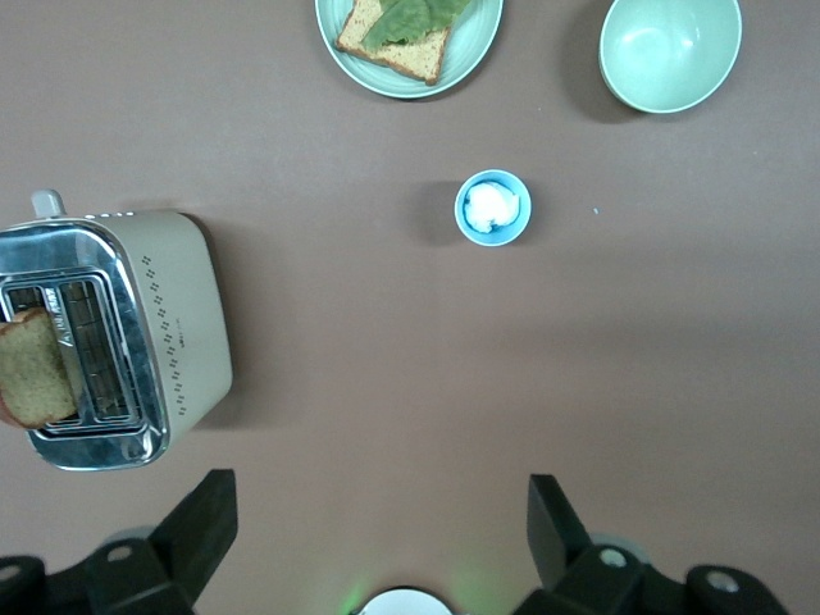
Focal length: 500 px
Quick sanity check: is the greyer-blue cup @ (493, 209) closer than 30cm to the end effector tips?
No.
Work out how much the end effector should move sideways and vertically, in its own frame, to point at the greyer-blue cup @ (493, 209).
9.7cm right, then 14.2cm up.
